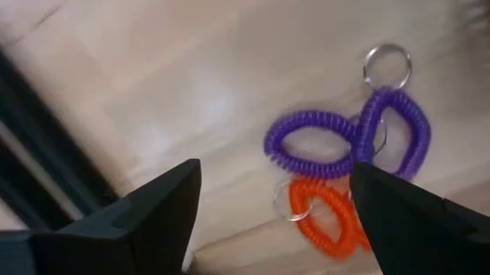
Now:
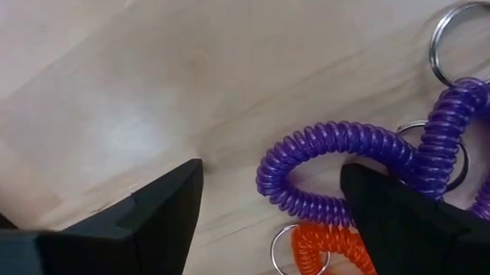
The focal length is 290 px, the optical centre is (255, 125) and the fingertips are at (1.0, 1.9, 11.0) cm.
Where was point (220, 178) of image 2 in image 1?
[241, 144]
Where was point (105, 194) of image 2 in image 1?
[168, 158]
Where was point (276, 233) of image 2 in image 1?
[276, 182]
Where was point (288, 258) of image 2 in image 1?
[285, 202]
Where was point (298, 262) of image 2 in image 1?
[290, 202]
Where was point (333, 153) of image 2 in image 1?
[309, 126]
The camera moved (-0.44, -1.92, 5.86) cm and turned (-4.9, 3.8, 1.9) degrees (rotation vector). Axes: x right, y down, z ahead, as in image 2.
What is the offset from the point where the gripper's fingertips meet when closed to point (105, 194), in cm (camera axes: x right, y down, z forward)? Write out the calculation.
In image 1: (168, 158)
Lens distortion: small
Corrected for the turn = (168, 158) rotated by (4.9, -3.8, -1.9) degrees = (148, 137)
Shift in y = 137 - 194 = -57 px
Pixels from centre = 137 - 125 = 12 px
Depth = (focal length * move down - pixels from centre * move ahead) / shift = (290 * (-1.92) - 12 * 5.86) / (-57) = (-556.8 - 70.32) / (-57) = -627.12 / (-57) = 11.0 cm
Right of the camera = (x - centre x) * depth / focal length = (105 - 255) * 11.0 / 290 = -5.7 cm
Down from the camera = (y - centre y) * depth / focal length = (194 - 125) * 11.0 / 290 = 2.6 cm
From the fingertips = (right, down, depth) - fingertips = (-5.7, 2.6, 11.0) - (1.0, 1.9, 11.0) = (-6.7, 0.7, 0.0) cm
Between the fingers? no
